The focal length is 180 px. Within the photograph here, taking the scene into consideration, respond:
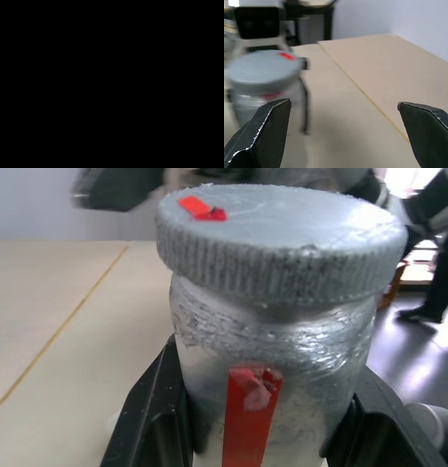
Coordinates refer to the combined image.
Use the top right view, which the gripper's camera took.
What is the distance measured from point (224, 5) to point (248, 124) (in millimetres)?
124

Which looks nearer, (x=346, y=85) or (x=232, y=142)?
(x=232, y=142)

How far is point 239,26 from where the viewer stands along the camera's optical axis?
0.148m

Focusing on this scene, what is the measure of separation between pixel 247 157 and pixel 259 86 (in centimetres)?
6.0

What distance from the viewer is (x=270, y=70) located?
0.122m

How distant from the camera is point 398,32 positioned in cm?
85.4

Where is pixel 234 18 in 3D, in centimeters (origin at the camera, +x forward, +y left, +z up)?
(14.3, 8.4, 5.4)

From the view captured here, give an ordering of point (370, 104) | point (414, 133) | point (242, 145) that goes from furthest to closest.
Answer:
point (370, 104)
point (414, 133)
point (242, 145)

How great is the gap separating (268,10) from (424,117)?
142 millimetres

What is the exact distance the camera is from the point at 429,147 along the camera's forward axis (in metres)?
0.074

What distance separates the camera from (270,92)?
11.4 cm

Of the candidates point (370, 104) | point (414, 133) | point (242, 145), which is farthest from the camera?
point (370, 104)

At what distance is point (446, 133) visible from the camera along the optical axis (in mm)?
65

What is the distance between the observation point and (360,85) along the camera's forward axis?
493 mm

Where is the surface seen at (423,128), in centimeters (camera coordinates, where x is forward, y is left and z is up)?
(7.9, -3.9, -2.0)

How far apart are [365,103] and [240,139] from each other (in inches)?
15.37

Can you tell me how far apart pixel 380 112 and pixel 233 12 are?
0.354 m

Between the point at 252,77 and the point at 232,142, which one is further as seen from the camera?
the point at 252,77

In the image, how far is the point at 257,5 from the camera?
142mm

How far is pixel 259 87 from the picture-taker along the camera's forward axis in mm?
108

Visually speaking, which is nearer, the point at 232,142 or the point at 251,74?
the point at 232,142

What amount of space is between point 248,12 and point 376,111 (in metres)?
0.340

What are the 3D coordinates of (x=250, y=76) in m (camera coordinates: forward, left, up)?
(0.112, 0.055, 0.005)
